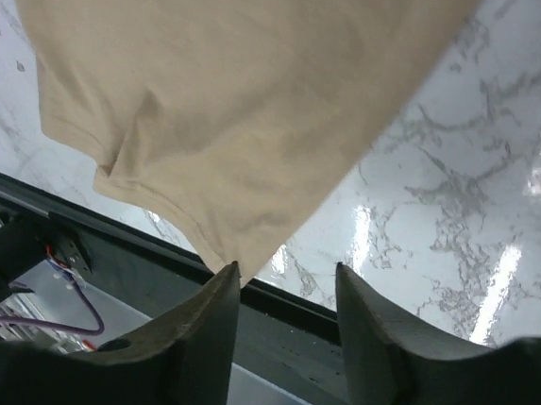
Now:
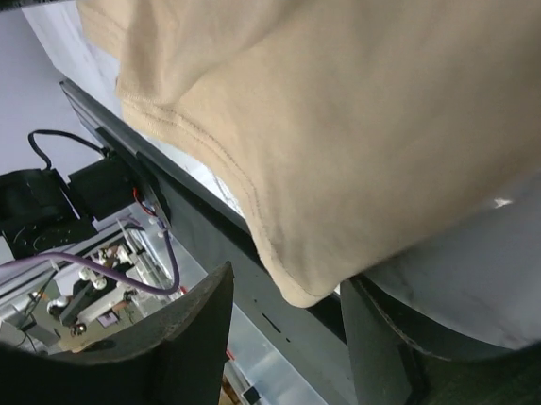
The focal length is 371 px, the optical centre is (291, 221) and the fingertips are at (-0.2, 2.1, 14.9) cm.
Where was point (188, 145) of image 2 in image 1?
[144, 202]
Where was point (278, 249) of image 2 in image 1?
[220, 256]
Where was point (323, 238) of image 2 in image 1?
[251, 241]
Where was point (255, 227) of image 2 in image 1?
[200, 246]
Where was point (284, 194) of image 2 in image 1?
[221, 223]
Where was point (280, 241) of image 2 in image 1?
[222, 250]
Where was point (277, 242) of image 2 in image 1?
[219, 251]
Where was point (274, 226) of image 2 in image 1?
[216, 242]
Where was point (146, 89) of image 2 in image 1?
[129, 173]
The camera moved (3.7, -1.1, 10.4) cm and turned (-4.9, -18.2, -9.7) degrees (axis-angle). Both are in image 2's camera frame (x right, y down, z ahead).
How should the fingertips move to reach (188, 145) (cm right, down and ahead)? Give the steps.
Same point in image 1: (144, 202)
Lens distortion: small
With the camera's turn undone = (144, 202) rotated by (4.9, 18.2, 9.7) degrees = (275, 159)
Disparity in x = 275 - 188 = 87 px
Pixels from centre = 275 - 291 = -16 px
Depth = (focal length * move right - pixels from centre * move ahead) / disparity = (371 * 3.7 - (-16) * 10.4) / 87 = (1372.7 - (-166.4)) / 87 = 1539.1 / 87 = 17.7 cm
Right of the camera = (x - centre x) * depth / focal length = (188 - 291) * 17.7 / 371 = -4.9 cm
Down from the camera = (y - centre y) * depth / focal length = (145 - 221) * 17.7 / 371 = -3.6 cm
Offset = (right, down, depth) - fingertips = (-4.9, -3.6, 17.7) - (-0.2, 2.1, 14.9) = (-4.7, -5.7, 2.8) cm
Between the fingers? no
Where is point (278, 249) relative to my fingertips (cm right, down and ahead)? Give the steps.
Same point in image 1: (220, 256)
Lens distortion: small
With the camera's turn undone = (220, 256) rotated by (4.9, 18.2, 9.7) degrees = (336, 222)
Disparity in x = 336 - 278 = 58 px
Pixels from centre = 336 - 291 = 45 px
Depth = (focal length * move right - pixels from centre * move ahead) / disparity = (371 * 3.7 - 45 * 10.4) / 58 = (1372.7 - 468) / 58 = 904.7 / 58 = 15.6 cm
Right of the camera = (x - centre x) * depth / focal length = (278 - 291) * 15.6 / 371 = -0.5 cm
Down from the camera = (y - centre y) * depth / focal length = (249 - 221) * 15.6 / 371 = 1.2 cm
Offset = (right, down, depth) - fingertips = (-0.5, 1.2, 15.6) - (-0.2, 2.1, 14.9) = (-0.3, -0.9, 0.7) cm
Between the fingers? maybe
